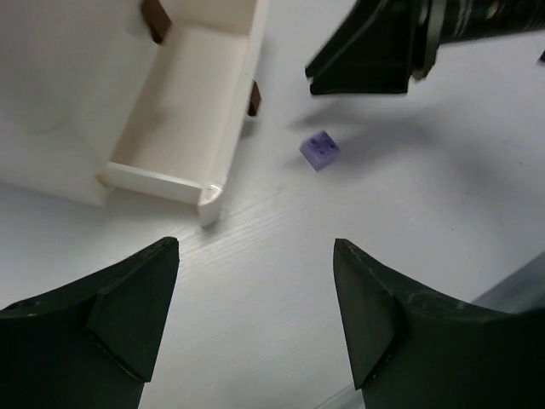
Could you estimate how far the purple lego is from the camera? roughly 0.370 m
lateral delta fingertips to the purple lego right 0.064 m
